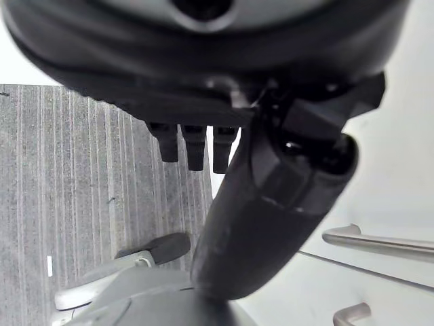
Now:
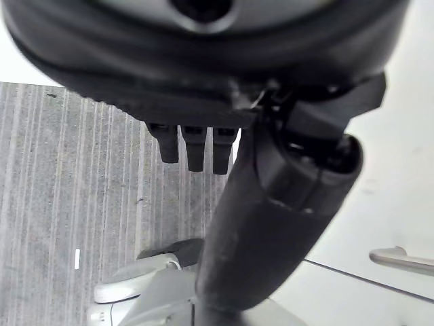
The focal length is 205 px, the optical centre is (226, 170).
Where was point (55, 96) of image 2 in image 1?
[8, 94]
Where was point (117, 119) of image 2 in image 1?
[79, 114]
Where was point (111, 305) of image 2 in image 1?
[72, 311]
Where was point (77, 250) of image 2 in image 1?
[49, 257]
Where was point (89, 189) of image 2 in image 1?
[55, 192]
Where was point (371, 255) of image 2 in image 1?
[323, 235]
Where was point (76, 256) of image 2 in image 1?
[49, 263]
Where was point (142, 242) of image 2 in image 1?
[119, 242]
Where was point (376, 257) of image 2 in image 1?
[329, 237]
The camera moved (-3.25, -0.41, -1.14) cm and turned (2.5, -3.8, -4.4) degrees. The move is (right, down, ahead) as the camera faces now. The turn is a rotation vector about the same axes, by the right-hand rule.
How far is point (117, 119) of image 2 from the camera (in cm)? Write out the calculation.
Same point in image 1: (79, 114)
Lens distortion: small
Without the rotation = (79, 114) rotated by (-2.5, 3.8, 4.4) degrees = (104, 116)
Parallax in x = 104 − 117 = -13 px
Pixels from centre = 104 − 226 = -122 px
Depth = (focal length × move right − pixels from centre × move ahead) / parallax = (205 × (-3.25) − (-122) × (-1.14)) / (-13) = (-666.25 − 139.08) / (-13) = -805.33 / (-13) = 61.9 cm
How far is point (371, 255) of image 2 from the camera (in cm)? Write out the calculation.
Same point in image 1: (323, 235)
Lens distortion: small
Without the rotation = (323, 235) rotated by (-2.5, 3.8, 4.4) degrees = (336, 256)
Parallax in x = 336 − 371 = -35 px
Pixels from centre = 336 − 226 = 110 px
Depth = (focal length × move right − pixels from centre × move ahead) / parallax = (205 × (-3.25) − 110 × (-1.14)) / (-35) = (-666.25 − (-125.4)) / (-35) = -540.85 / (-35) = 15.5 cm
